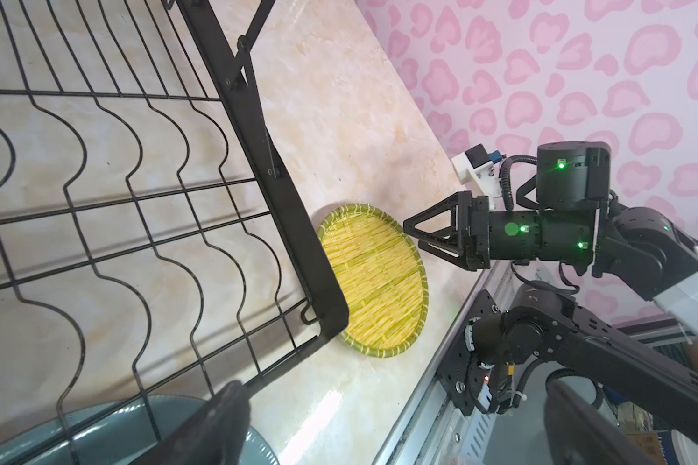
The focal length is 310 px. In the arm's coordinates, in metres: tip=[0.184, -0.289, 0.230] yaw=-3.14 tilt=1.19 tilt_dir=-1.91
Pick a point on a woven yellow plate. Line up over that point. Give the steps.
Woven yellow plate: pixel (372, 254)
Spot straight below the gripper: (195, 432)
Offset right in the picture ≈ 0.147 m
Offset up in the picture ≈ 0.186 m
Picture right, in the arm's axes = (cos(yaw), sin(yaw)) = (cos(-3.14), sin(-3.14)) = (-1.000, -0.002)
Picture up, in the arm's axes = (-sin(yaw), cos(yaw)) = (0.002, -1.000)
Move = offset right × picture right + offset up × picture up = 0.147 × (-1.000, -0.002) + 0.186 × (0.002, -1.000) = (-0.147, -0.186) m
Target = tip + move = (0.184, -0.289) + (-0.147, -0.186) = (0.037, -0.475) m
Length of the move = √((-0.147)² + (-0.186)²) = 0.237 m
Lined up before the move (within 0.02 m)? 0.237 ≥ 0.02, so no
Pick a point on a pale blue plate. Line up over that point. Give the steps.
Pale blue plate: pixel (117, 439)
Spot straight below the gripper: (195, 432)
Offset right in the picture ≈ -0.046 m
Offset up in the picture ≈ -0.005 m
Picture right, in the arm's axes = (cos(yaw), sin(yaw)) = (cos(-3.14), sin(-3.14)) = (-1.000, -0.002)
Picture up, in the arm's axes = (-sin(yaw), cos(yaw)) = (0.002, -1.000)
Move = offset right × picture right + offset up × picture up = -0.046 × (-1.000, -0.002) + (-0.005) × (0.002, -1.000) = (0.046, 0.005) m
Target = tip + move = (0.184, -0.289) + (0.046, 0.005) = (0.230, -0.284) m
Length of the move = √(0.046² + 0.005²) = 0.046 m
Lined up before the move (within 0.02 m)? 0.046 ≥ 0.02, so no
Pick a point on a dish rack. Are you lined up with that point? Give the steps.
Dish rack: pixel (136, 285)
Spot straight below the gripper: (195, 432)
Offset right in the picture ≈ -0.070 m
Offset up in the picture ≈ 0.087 m
Picture right, in the arm's axes = (cos(yaw), sin(yaw)) = (cos(-3.14), sin(-3.14)) = (-1.000, -0.002)
Picture up, in the arm's axes = (-sin(yaw), cos(yaw)) = (0.002, -1.000)
Move = offset right × picture right + offset up × picture up = -0.070 × (-1.000, -0.002) + 0.087 × (0.002, -1.000) = (0.070, -0.087) m
Target = tip + move = (0.184, -0.289) + (0.070, -0.087) = (0.254, -0.376) m
Length of the move = √(0.070² + (-0.087)²) = 0.112 m
Lined up (within 0.02 m)? 0.112 ≥ 0.02, so no
